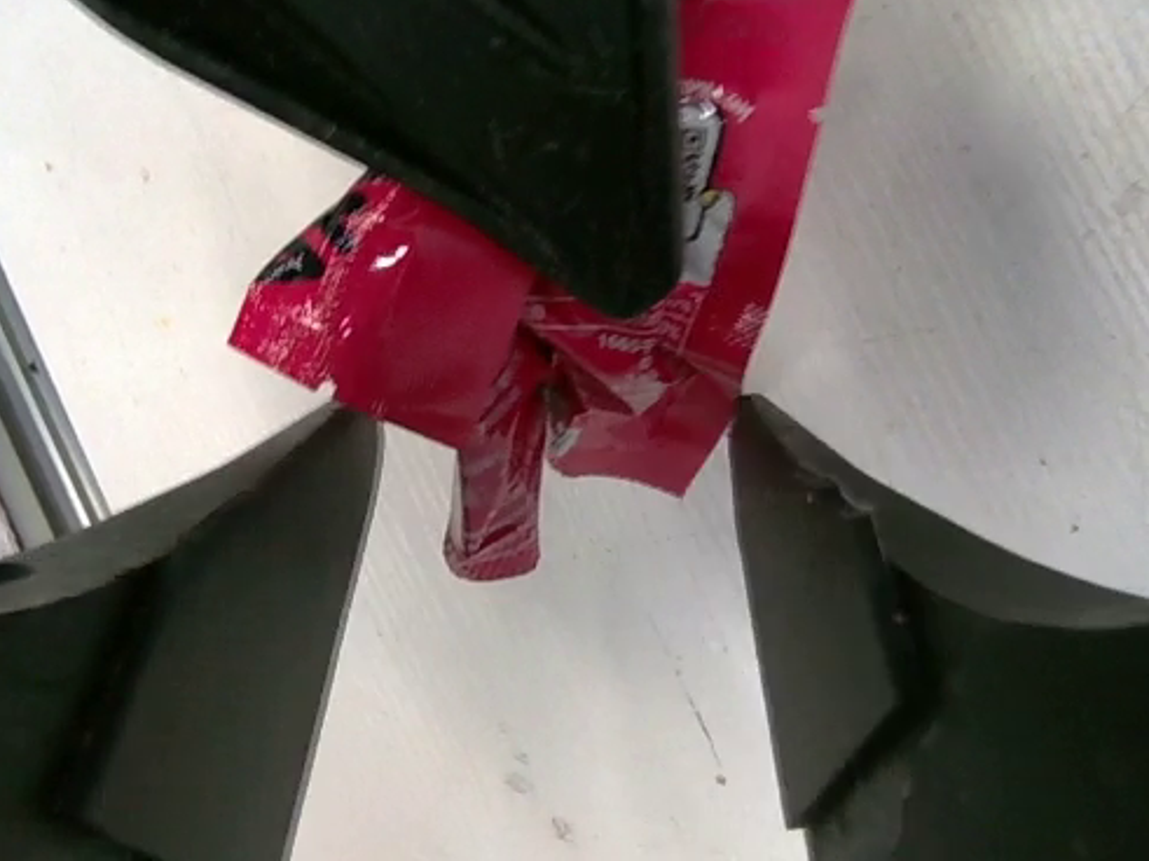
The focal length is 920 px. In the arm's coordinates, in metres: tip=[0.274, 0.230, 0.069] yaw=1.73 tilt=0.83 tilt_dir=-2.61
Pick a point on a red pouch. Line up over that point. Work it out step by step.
Red pouch: pixel (434, 333)
Where the gripper would land: (554, 415)
Error right in the picture: about 0.004 m
Error up in the picture: about 0.020 m
Picture right, in the arm's axes = (cos(yaw), sin(yaw)) = (cos(1.73), sin(1.73)) = (-0.159, 0.987)
Picture up, in the arm's axes = (-sin(yaw), cos(yaw)) = (-0.987, -0.159)
Move = error right * picture right + error up * picture up = 0.004 * (-0.159, 0.987) + 0.020 * (-0.987, -0.159) = (-0.020, 0.001) m
Goal = tip + move = (0.274, 0.230) + (-0.020, 0.001) = (0.254, 0.231) m
Distance to move = sqrt((-0.020)^2 + 0.001^2) = 0.02002 m
Lined up before moving (within 0.02 m)? 0.02002 >= 0.02, so no
